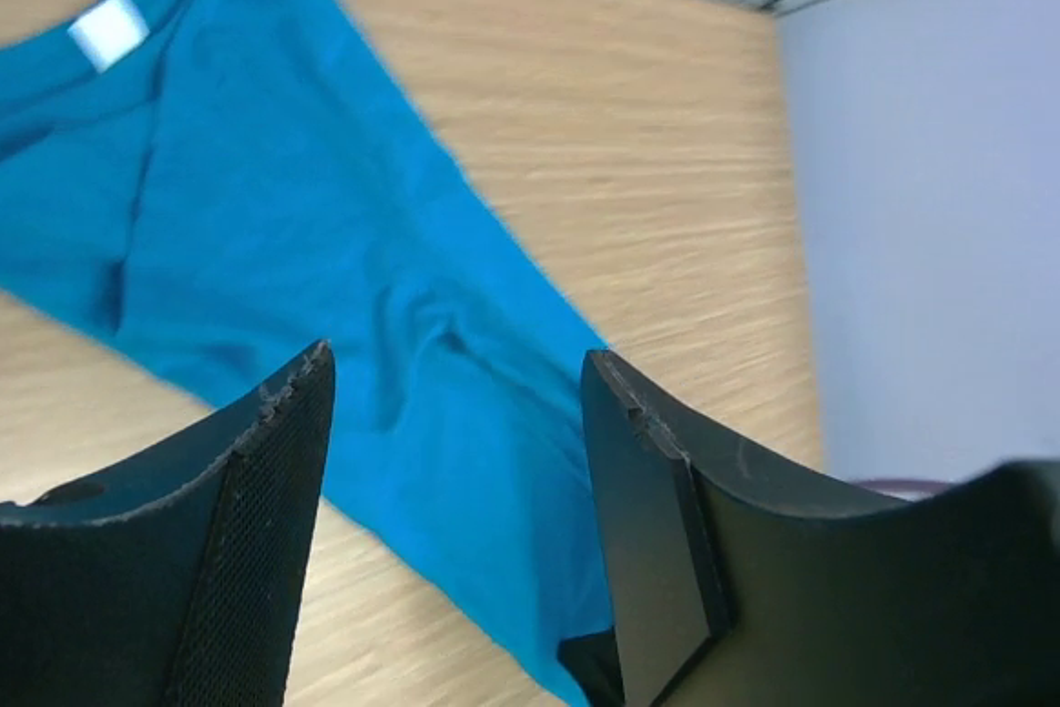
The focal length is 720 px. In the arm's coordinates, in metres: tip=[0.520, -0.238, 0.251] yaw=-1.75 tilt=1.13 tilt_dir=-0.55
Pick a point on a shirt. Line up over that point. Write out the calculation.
Shirt: pixel (259, 234)
Where the gripper would land: (162, 363)
Gap right in the image ≈ 0.041 m
Gap up in the image ≈ 0.064 m
Image right, in the arm's axes = (cos(yaw), sin(yaw)) = (cos(-1.75), sin(-1.75)) = (-0.178, -0.984)
Image up, in the arm's axes = (-sin(yaw), cos(yaw)) = (0.984, -0.178)
Move = gap right · image right + gap up · image up = 0.041 · (-0.178, -0.984) + 0.064 · (0.984, -0.178) = (0.056, -0.052) m
New position = tip + move = (0.520, -0.238) + (0.056, -0.052) = (0.576, -0.290) m
Distance to move = √(0.056² + (-0.052)²) = 0.076 m
Lined up to begin with (within 0.02 m)? 0.076 ≥ 0.02, so no
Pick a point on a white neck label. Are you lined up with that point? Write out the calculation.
White neck label: pixel (110, 28)
Where the gripper would land: (162, 363)
Gap right in the image ≈ -0.033 m
Gap up in the image ≈ 0.153 m
Image right, in the arm's axes = (cos(yaw), sin(yaw)) = (cos(-1.75), sin(-1.75)) = (-0.178, -0.984)
Image up, in the arm's axes = (-sin(yaw), cos(yaw)) = (0.984, -0.178)
Move = gap right · image right + gap up · image up = -0.033 · (-0.178, -0.984) + 0.153 · (0.984, -0.178) = (0.156, 0.005) m
New position = tip + move = (0.520, -0.238) + (0.156, 0.005) = (0.676, -0.233) m
Distance to move = √(0.156² + 0.005²) = 0.156 m
Lined up (within 0.02 m)? 0.156 ≥ 0.02, so no
